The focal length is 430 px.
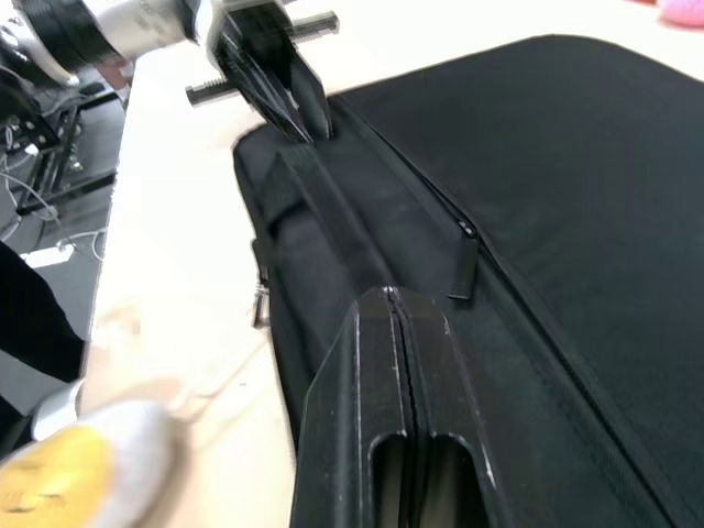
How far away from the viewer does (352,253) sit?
0.758 ft

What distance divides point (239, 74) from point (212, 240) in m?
0.113

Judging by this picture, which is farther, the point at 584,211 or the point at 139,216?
the point at 139,216

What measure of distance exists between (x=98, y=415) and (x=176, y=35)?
27.0 centimetres

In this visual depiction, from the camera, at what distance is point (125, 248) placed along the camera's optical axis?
12.89 inches

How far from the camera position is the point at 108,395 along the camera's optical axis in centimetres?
24.4

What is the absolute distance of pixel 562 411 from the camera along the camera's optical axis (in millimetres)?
172

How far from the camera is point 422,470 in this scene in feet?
0.198

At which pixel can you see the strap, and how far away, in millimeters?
[331, 219], 250 millimeters

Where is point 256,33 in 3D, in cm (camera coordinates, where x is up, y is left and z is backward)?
(14.7, 6.2, -28.1)

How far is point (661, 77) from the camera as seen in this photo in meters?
0.308

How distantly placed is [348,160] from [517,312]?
5.79 inches

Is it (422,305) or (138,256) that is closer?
(422,305)

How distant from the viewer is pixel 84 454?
17.6cm

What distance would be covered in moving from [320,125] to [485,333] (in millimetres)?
179

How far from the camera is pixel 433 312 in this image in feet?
0.262

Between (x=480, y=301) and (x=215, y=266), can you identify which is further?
(x=215, y=266)

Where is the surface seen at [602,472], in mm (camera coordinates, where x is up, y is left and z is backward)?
(-79, -92, -157)
